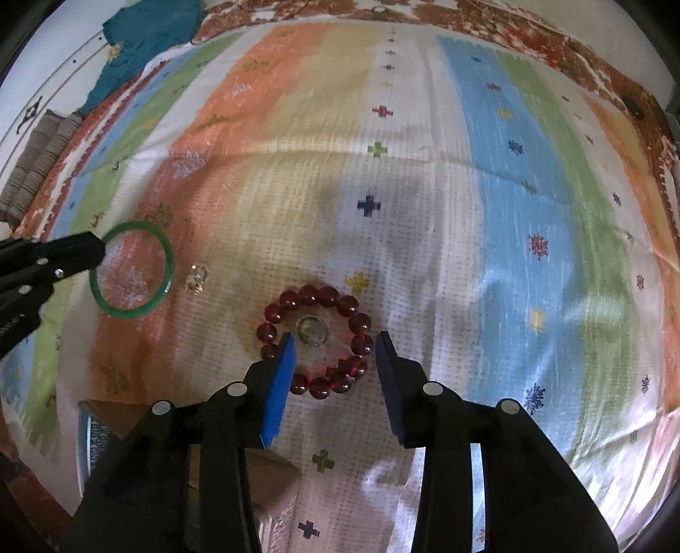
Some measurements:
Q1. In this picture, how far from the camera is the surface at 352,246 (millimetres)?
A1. 174 mm

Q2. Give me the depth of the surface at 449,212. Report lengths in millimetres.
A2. 175 mm

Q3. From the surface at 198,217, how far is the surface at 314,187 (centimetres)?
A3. 10.3 cm

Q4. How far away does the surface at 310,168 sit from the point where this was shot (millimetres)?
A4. 197 mm

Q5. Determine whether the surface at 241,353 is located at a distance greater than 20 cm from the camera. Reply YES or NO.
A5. NO

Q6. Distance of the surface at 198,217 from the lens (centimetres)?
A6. 19.5 cm

